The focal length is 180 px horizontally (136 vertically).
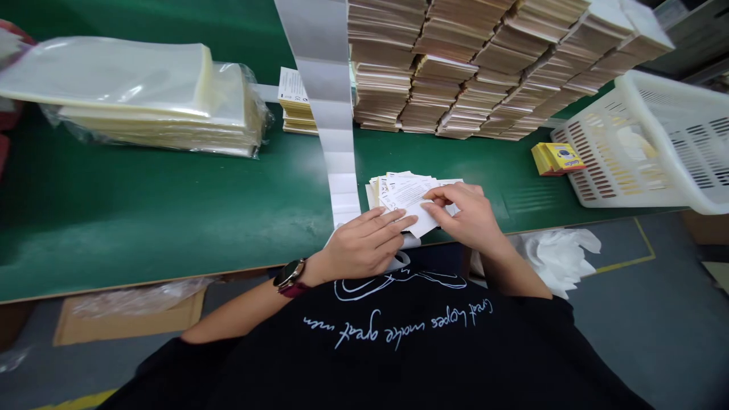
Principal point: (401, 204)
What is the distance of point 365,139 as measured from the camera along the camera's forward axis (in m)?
0.327

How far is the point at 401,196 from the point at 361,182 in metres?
0.096

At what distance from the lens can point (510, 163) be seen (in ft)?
1.355

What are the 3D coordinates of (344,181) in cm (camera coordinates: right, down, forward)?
(-9.0, -4.9, 28.5)

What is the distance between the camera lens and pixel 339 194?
11.26 inches

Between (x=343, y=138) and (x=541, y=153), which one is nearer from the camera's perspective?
(x=343, y=138)

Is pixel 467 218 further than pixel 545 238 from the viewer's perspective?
No

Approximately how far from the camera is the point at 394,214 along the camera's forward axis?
22.0 cm

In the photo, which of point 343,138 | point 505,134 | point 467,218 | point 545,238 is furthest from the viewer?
point 545,238

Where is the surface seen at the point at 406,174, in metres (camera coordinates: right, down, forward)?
(0.010, -0.067, 0.302)

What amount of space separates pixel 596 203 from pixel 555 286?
0.320 metres

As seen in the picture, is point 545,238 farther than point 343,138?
Yes

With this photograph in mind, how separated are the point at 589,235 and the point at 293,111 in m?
0.696

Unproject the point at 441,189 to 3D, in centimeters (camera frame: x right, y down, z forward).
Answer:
(5.0, -2.4, 22.0)

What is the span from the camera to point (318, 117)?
20.3cm

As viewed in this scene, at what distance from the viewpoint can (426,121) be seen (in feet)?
1.124

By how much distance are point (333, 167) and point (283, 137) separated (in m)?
0.113

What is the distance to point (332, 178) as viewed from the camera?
0.281 m

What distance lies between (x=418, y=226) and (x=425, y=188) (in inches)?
2.88

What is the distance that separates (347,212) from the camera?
286mm

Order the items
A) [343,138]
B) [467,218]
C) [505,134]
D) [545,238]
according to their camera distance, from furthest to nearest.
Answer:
[545,238] → [505,134] → [343,138] → [467,218]

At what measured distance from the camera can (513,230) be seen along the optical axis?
1.220 feet

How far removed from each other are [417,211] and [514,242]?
0.432 meters
